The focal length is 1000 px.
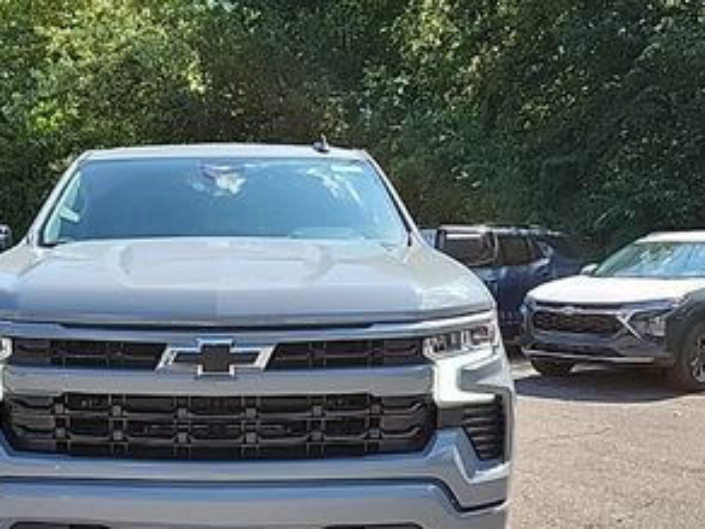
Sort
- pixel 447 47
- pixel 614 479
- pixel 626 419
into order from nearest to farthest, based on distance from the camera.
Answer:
1. pixel 614 479
2. pixel 626 419
3. pixel 447 47

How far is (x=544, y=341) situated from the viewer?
10.7 m

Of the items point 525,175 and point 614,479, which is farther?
point 525,175

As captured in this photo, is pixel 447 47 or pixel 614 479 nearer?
pixel 614 479

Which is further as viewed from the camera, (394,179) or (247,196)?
(394,179)

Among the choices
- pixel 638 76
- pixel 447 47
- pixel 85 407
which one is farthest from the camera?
pixel 447 47

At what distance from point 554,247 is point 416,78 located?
29.2ft

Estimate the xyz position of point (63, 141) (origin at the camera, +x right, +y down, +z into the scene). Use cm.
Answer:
(-710, -304, 2440)

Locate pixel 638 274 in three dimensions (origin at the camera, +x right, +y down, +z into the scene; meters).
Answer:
(2.98, 0.14, 11.17)

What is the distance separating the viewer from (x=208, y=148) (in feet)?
17.5

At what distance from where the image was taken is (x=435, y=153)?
19105mm

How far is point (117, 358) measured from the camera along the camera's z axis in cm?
315

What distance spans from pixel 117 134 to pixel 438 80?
7.53 meters

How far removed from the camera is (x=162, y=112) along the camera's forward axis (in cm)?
2291

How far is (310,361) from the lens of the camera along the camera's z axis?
3.23 meters

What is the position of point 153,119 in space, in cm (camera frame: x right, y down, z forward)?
(-461, -332, 2316)

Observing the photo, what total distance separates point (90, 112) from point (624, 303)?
1676 cm

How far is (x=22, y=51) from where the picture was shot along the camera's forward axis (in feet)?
84.3

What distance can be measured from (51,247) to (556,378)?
7721 mm

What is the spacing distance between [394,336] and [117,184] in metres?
2.09

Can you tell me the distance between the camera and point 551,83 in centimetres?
1921

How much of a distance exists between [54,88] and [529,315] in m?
16.2

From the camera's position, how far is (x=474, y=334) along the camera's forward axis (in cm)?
349
